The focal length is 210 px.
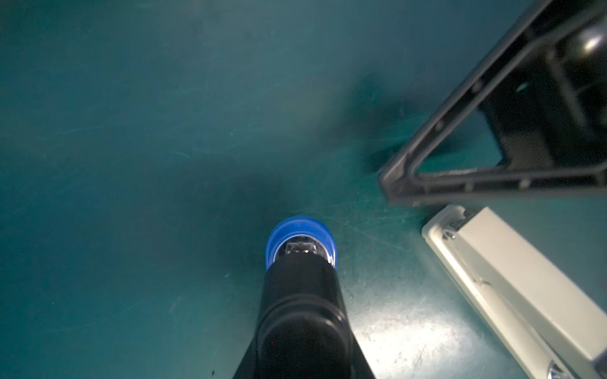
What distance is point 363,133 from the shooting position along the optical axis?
0.160 meters

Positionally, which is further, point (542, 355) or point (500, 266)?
point (542, 355)

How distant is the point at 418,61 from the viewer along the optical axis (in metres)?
0.162

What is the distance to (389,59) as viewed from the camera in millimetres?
162

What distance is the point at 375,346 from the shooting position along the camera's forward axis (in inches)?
6.02

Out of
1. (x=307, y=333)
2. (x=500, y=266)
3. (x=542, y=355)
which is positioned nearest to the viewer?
(x=307, y=333)

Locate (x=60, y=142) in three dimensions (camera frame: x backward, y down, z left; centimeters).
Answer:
(-16.2, -4.2, 18.3)

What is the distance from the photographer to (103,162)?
161 millimetres

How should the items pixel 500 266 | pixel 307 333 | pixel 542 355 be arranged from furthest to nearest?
pixel 542 355
pixel 500 266
pixel 307 333

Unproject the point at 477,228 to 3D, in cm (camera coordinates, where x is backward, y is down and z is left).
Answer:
(-12.9, 1.6, -10.8)

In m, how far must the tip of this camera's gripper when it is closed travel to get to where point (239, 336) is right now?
0.085

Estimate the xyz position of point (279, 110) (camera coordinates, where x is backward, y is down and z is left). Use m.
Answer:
(-0.161, -0.064, 0.015)

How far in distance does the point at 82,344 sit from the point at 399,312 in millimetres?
232

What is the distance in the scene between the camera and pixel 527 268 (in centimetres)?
11.9

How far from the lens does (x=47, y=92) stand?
0.164 metres

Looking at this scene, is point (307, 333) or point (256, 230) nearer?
point (307, 333)

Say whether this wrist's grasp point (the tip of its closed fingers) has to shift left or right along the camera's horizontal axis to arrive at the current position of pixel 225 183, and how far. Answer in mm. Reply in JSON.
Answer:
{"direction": "left", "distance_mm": 55}

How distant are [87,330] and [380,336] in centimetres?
21.4

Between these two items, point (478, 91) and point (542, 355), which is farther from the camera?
point (542, 355)

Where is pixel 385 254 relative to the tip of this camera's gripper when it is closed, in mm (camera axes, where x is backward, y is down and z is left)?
(-62, -14, -64)

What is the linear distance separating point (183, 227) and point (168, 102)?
0.090 meters

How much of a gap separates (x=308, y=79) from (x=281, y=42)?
0.035 metres

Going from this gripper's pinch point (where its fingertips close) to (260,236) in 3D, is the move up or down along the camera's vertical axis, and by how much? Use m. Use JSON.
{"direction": "up", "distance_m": 0.026}

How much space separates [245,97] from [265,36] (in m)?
0.047

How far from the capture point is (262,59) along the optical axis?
0.163 metres

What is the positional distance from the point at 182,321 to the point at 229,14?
22.0 centimetres

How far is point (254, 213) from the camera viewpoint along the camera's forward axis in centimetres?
15.8
